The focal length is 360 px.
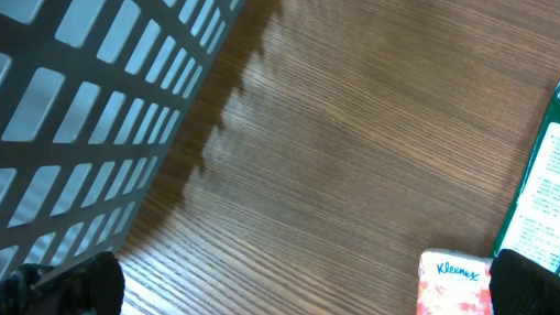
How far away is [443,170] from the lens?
0.939ft

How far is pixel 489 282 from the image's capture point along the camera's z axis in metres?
0.09

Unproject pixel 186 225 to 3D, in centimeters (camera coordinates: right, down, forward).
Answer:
(-7.9, 5.7, 31.3)

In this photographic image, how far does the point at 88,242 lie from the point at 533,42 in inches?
14.71

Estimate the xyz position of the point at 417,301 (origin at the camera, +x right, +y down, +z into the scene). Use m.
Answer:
(0.113, 0.118, 0.287)

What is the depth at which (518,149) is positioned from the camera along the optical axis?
279 millimetres

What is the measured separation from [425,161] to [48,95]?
0.841 ft

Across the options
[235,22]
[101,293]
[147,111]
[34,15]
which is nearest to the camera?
[101,293]

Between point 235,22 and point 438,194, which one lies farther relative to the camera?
point 235,22

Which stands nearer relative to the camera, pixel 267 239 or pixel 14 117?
pixel 14 117

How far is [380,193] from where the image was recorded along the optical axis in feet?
0.96

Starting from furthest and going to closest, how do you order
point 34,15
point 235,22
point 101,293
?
point 235,22, point 34,15, point 101,293

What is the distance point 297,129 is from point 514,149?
18.1 centimetres

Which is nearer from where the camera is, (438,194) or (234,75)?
(438,194)

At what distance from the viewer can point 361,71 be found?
0.30 meters

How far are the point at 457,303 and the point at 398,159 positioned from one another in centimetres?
11.6

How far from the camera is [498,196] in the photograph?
28.0 cm

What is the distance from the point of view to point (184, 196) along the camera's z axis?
0.31 metres

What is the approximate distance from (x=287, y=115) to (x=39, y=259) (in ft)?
0.63

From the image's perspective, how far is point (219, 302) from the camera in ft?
1.01

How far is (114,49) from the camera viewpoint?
166mm

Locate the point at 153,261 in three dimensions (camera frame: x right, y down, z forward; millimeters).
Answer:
(-107, 88, 317)

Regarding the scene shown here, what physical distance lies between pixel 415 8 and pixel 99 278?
302 millimetres
